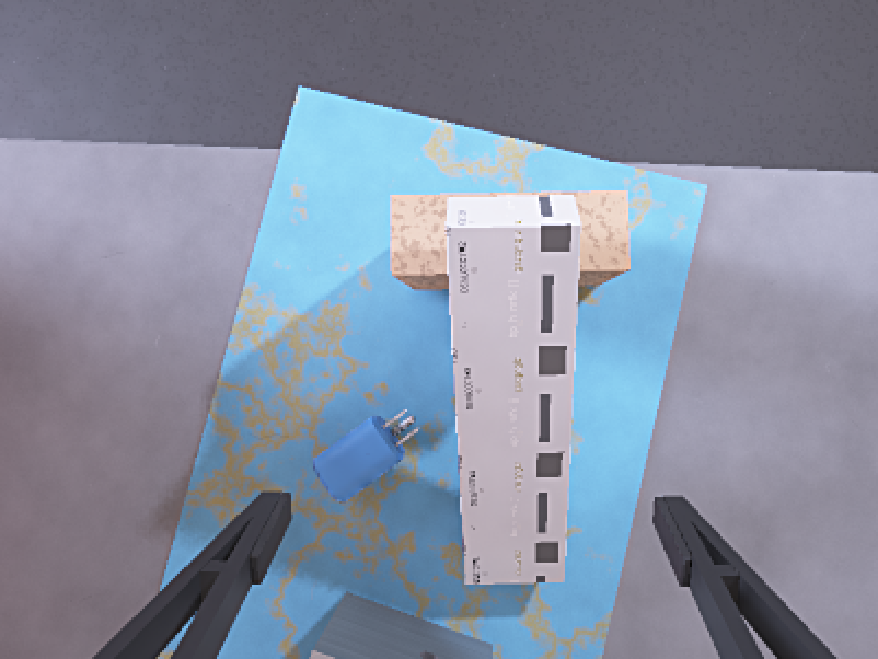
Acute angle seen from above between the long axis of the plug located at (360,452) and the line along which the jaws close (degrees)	37 deg
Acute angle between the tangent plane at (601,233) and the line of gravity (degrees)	90 deg
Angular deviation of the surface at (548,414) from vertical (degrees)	55 deg
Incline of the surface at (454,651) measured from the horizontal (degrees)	90 deg
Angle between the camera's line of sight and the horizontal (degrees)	86 deg
